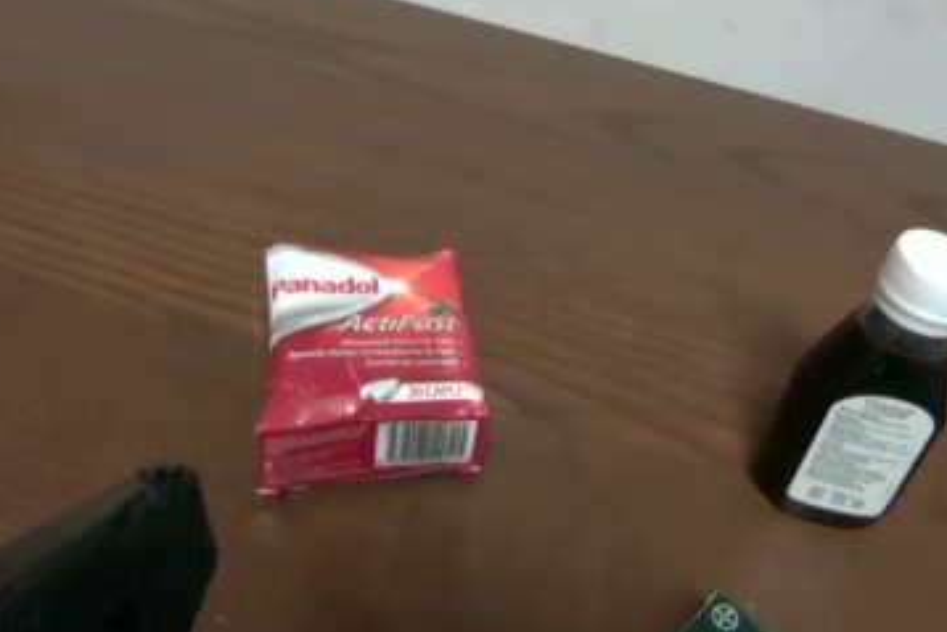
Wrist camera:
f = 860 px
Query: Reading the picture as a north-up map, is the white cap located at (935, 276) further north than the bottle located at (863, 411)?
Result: yes
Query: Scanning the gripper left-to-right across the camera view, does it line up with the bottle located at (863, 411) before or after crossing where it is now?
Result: after
